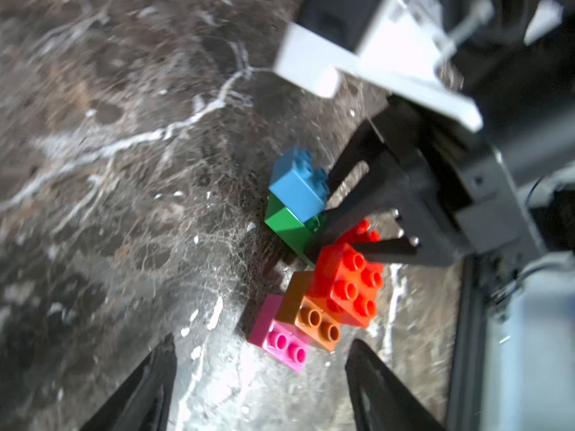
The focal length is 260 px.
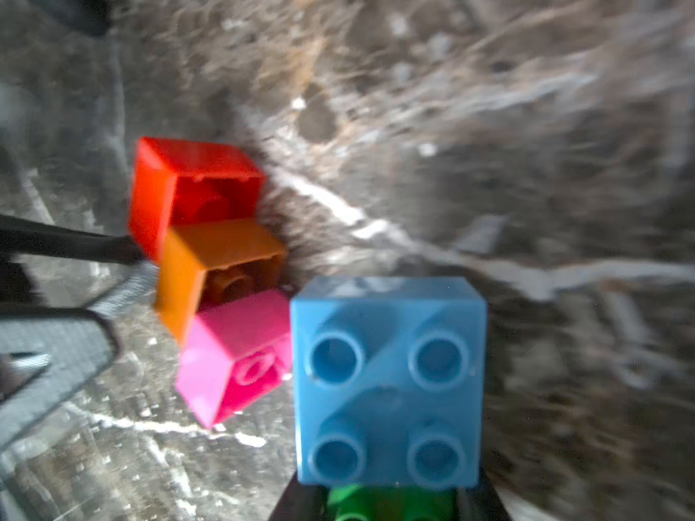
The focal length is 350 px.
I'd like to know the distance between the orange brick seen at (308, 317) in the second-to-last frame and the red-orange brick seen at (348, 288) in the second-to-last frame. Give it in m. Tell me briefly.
Estimated: 0.026 m.
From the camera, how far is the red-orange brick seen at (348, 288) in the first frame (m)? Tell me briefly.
Roughly 0.144 m.
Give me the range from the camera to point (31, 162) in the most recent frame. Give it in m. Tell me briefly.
About 0.255 m.
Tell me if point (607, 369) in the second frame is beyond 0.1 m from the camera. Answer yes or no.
No
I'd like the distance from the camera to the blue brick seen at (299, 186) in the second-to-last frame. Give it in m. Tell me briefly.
I'd say 0.150 m.
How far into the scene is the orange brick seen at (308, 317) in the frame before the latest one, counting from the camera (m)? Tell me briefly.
I'd say 0.143 m.
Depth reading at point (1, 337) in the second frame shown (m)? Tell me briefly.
The camera is 0.097 m from point (1, 337) in the second frame shown.
